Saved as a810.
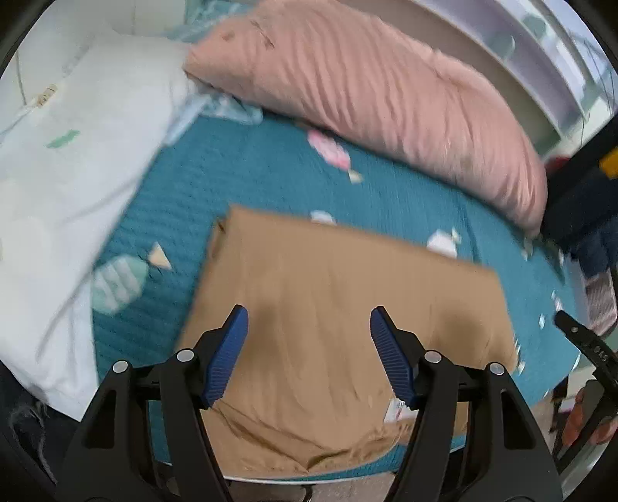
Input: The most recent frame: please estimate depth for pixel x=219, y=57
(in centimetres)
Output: roughly 28.2 cm
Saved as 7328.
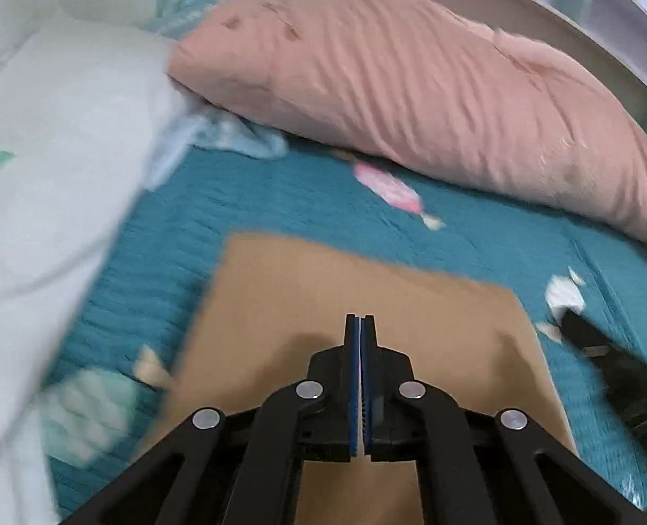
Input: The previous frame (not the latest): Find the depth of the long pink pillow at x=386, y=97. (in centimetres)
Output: roughly 33.8 cm
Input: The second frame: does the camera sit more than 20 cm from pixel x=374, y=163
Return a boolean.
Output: true
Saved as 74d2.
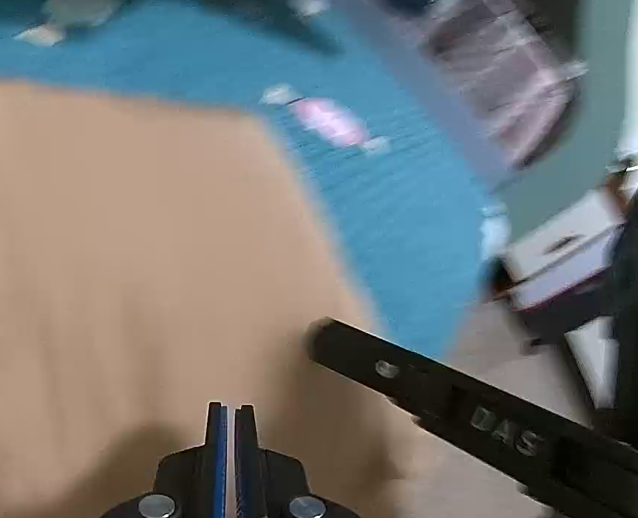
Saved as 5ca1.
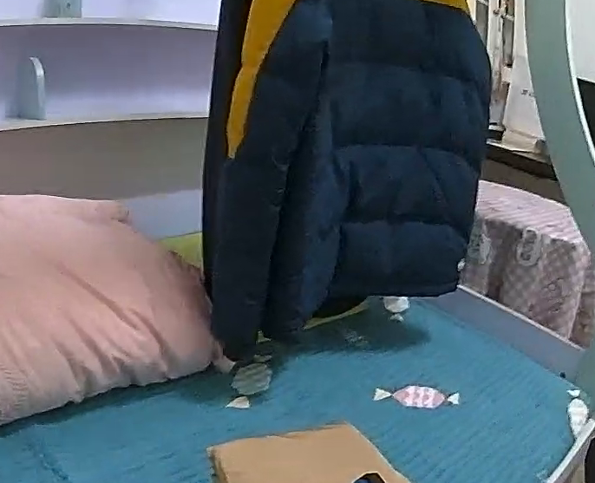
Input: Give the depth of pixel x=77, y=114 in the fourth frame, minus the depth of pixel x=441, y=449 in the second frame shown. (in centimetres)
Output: 116.8 cm
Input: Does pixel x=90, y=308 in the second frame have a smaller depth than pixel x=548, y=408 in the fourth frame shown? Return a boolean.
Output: true
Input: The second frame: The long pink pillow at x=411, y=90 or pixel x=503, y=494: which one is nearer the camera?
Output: pixel x=503, y=494
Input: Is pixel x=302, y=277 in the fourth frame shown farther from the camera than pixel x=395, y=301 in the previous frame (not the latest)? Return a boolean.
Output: true
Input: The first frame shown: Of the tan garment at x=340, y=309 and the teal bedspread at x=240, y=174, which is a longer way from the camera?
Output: the teal bedspread
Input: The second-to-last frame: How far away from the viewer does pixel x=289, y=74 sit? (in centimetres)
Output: roughly 54.7 cm
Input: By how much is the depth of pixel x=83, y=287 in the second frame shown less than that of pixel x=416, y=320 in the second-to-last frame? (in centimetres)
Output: 23.8 cm
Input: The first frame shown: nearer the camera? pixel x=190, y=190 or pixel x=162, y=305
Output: pixel x=162, y=305
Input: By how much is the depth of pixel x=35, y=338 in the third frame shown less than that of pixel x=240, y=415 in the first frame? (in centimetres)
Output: 4.5 cm
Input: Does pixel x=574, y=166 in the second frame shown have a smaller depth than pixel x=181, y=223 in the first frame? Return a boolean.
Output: false
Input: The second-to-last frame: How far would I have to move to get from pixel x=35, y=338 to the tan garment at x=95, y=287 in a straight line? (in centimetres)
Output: roughly 2.9 cm
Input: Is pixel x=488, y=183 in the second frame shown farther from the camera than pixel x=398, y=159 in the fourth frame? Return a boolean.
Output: false
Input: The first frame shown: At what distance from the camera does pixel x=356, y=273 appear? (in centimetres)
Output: roughly 27.9 cm
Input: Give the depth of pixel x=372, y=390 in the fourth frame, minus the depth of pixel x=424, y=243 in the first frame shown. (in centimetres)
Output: 56.1 cm
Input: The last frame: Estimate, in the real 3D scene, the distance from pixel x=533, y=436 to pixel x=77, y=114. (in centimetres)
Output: roughly 122.9 cm
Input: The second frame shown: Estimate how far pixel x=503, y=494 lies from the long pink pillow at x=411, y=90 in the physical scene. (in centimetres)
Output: roughly 39.7 cm
